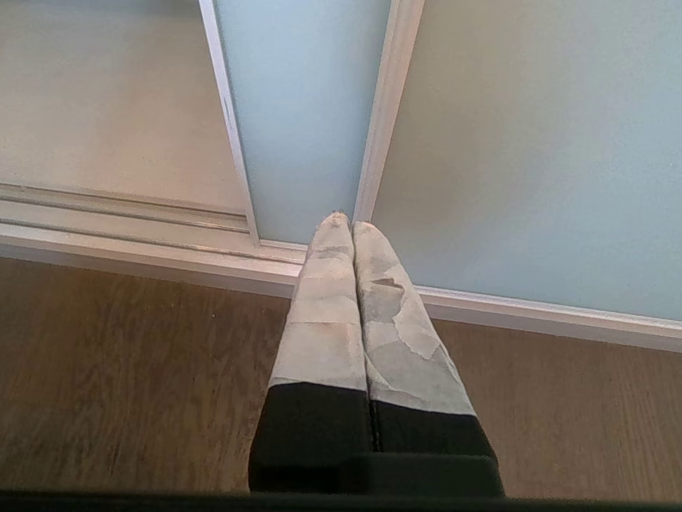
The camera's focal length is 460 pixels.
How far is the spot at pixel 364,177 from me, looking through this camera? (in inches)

18.3 inches

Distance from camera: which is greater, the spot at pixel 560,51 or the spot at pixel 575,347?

the spot at pixel 575,347

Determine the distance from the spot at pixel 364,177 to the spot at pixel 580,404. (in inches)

21.2 inches

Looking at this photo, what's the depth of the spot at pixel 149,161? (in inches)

30.0 inches

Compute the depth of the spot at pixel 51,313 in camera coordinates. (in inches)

28.0 inches

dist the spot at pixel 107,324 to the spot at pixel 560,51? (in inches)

27.8 inches

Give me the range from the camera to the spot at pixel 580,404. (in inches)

28.9 inches

